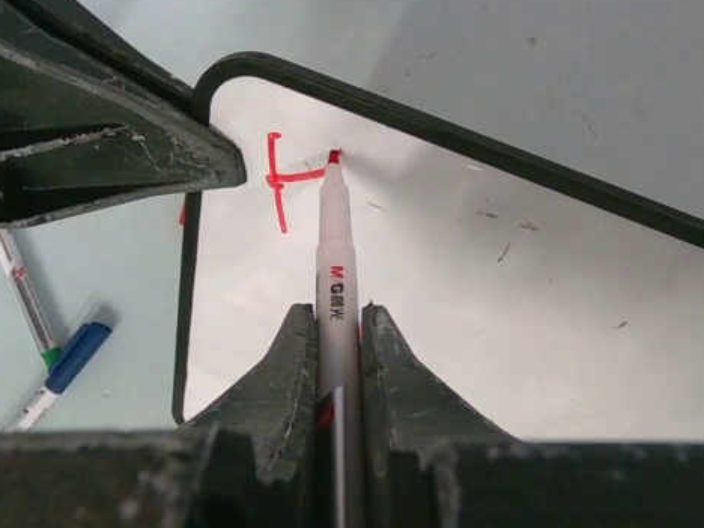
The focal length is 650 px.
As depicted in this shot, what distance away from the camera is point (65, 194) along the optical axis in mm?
201

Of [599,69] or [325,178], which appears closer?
[325,178]

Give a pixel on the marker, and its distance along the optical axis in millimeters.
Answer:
[333,259], 152 millimeters

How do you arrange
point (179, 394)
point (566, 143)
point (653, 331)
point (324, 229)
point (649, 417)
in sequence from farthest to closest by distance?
point (566, 143) → point (179, 394) → point (649, 417) → point (653, 331) → point (324, 229)

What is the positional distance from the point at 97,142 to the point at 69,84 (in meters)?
0.02

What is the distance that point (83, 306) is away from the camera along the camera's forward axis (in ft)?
1.15

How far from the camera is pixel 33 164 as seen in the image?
0.641 feet

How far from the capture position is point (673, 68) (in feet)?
1.15

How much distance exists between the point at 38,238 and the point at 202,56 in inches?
5.39

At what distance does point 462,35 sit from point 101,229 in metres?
0.23

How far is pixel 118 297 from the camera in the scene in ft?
1.15

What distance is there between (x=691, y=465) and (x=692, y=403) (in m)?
0.18

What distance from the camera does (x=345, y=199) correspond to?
0.17 m

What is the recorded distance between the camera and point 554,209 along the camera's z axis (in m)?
0.17

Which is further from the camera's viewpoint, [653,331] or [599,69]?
[599,69]

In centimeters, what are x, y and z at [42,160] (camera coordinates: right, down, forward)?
(-9.4, -3.2, 19.4)

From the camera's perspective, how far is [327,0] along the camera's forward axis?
0.36 metres

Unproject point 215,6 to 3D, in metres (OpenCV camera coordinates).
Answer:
(-0.078, -0.148, 0.367)
